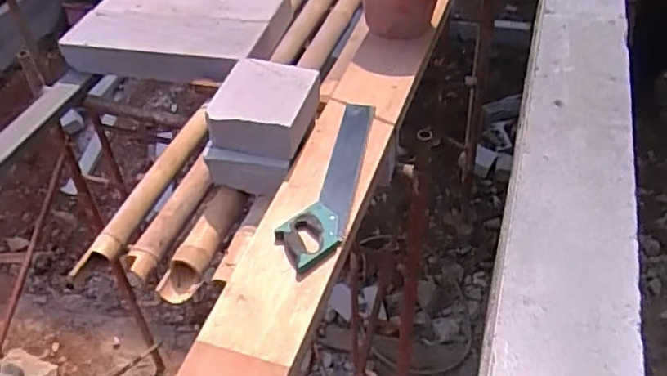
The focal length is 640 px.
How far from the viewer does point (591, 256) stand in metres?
0.51

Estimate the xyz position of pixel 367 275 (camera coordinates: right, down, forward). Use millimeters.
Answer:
(158, 405, 2961)

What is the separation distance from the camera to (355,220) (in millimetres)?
1269

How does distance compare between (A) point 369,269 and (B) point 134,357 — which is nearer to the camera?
(B) point 134,357

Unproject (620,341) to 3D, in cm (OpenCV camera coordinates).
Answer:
(20.3, 10.8, 44.9)

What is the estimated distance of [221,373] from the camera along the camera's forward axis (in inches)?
40.52

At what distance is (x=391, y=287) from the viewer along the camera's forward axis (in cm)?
293.6

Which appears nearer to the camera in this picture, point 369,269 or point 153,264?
point 153,264

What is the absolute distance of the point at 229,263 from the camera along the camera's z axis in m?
1.29

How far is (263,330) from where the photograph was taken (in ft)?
3.53

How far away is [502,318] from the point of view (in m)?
0.47

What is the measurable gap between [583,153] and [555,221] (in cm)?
9.6

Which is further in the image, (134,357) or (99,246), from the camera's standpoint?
(134,357)

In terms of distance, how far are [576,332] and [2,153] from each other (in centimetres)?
144.6

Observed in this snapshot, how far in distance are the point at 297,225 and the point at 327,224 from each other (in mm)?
64

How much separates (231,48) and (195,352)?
31.88 inches

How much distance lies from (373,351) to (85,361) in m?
1.21

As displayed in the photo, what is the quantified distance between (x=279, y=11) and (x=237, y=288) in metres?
0.97

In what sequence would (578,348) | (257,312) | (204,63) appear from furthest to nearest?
(204,63)
(257,312)
(578,348)

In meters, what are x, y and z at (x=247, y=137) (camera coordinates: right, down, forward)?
(-0.179, -0.104, 1.318)

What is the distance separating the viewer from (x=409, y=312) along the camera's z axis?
2847 millimetres

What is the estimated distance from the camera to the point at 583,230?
52.9 centimetres

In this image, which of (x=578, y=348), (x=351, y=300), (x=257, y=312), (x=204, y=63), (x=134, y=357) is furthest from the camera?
(x=351, y=300)
